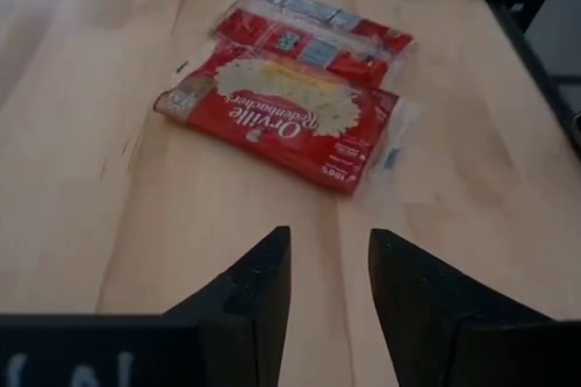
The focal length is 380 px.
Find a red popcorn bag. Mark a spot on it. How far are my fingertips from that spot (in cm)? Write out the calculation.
Where the fingertips would meet: pixel (336, 247), depth ≈ 11.0 cm
Red popcorn bag: pixel (305, 119), depth ≈ 27.0 cm
Forward = object depth − fingertip depth = 27.0 − 11.0 = 16.0 cm
Right of the fingertips ≈ -0.7 cm
Down from the fingertips ≈ -6.4 cm
Distance = √(forward² + right² + down²) = √(16.0² + (-0.7)² + (-6.4)²) = 17.2 cm
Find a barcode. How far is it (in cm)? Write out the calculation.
Location: (317, 55)
Edge pixels: (305, 48), (333, 59)
Size in the image = √((333 − 305)² + (59 − 48)²) = 30 px
Actual size ≈ 2.6 cm
Depth = focal length × actual size / size in the image = 380 × 2.6 / 30 = 32.9 cm
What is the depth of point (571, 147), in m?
0.291
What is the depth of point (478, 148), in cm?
28.3
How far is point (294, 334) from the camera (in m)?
0.197
